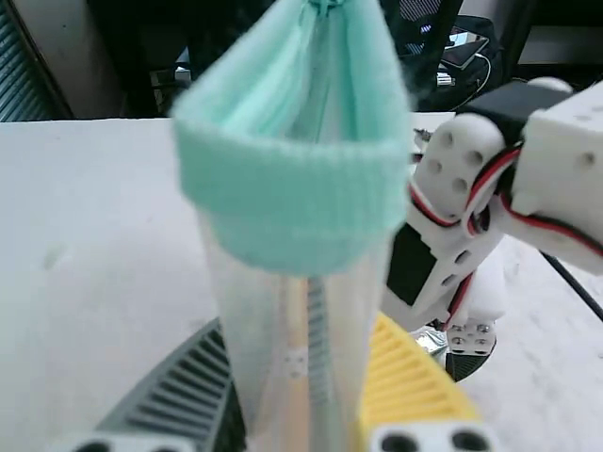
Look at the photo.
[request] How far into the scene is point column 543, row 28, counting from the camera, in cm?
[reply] 166.7 centimeters.
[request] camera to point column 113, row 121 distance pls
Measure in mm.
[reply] 452 millimeters.
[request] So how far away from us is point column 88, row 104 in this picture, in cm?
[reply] 110.4 centimeters.
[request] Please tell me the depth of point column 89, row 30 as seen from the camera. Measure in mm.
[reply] 1181 millimeters.
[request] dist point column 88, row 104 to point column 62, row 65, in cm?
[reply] 14.9 centimeters.
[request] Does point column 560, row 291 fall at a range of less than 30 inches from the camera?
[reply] Yes.
